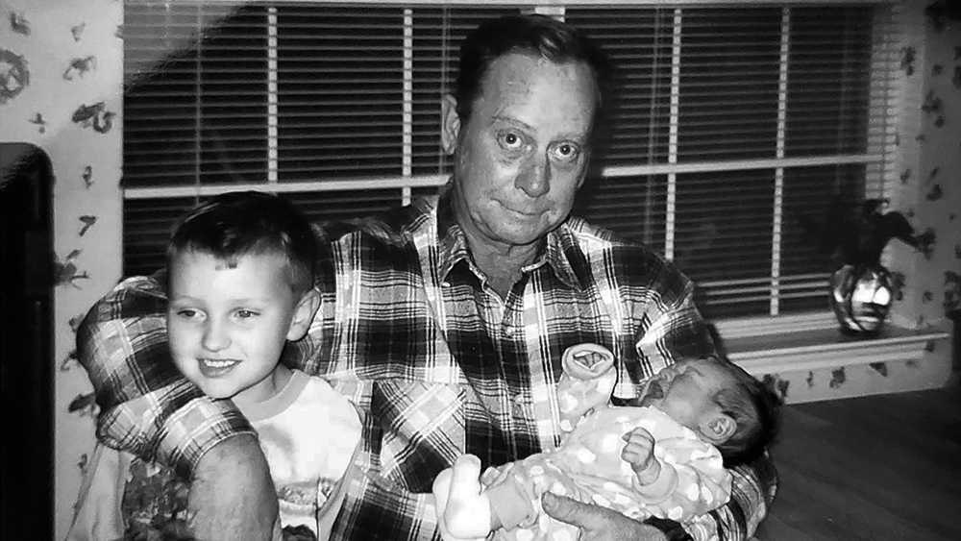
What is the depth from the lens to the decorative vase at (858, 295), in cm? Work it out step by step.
Opposite edges: (861, 266), (861, 334)
True span parallel to the image plane ≈ 12.9 cm
Apparent span = 334 − 266 = 68 px
Focal length ≈ 1150 px
Distance = focal length × true span / apparent span = 1150 × 12.9 / 68 = 218.2 cm
